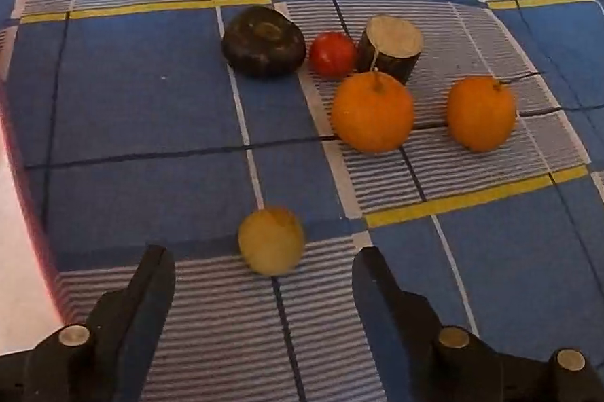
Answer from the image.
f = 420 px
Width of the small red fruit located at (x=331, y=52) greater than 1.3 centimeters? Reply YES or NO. YES
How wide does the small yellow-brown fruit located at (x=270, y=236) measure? 2.3 centimeters
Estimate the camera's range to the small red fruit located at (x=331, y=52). 20.7 centimeters
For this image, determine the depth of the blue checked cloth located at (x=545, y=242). 17.3 centimeters
